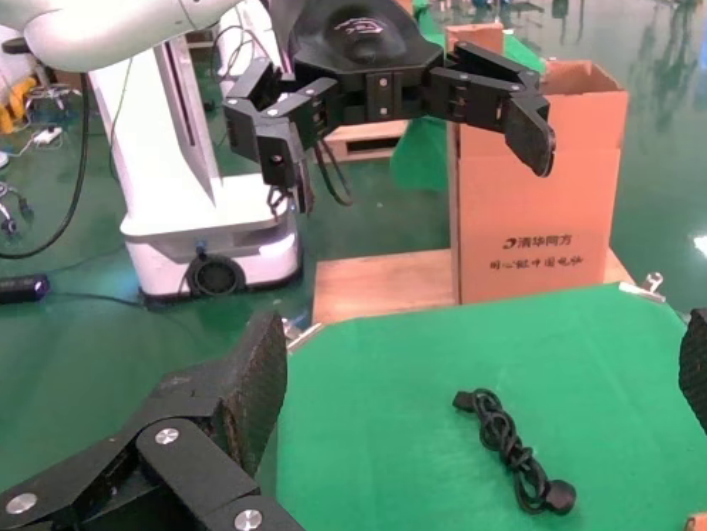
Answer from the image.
> Estimate the real-world distance between the point at column 474, row 275 and the point at column 57, row 311.
1.52 metres.
> How far away from the viewer does the point at column 57, row 311 sit?
2.30 metres.
> Give the depth of the point at column 474, row 275 relative to the camera.
1.54 metres.
> Please tell me the depth of the point at column 96, row 256 as seen from the camera.
2.61 metres.
> At what distance from the camera does the point at column 650, row 303 appear?
0.88 metres.
> Of the point at column 251, row 268 and the point at column 81, row 234, which is a longer way from the camera?
The point at column 81, row 234.
> For this image, is the point at column 3, row 305 less than 2 metres away from the camera? Yes or no?
No.
> Find the real distance, not the image one, between the point at column 96, row 256 and the point at column 650, row 303.
2.25 metres.
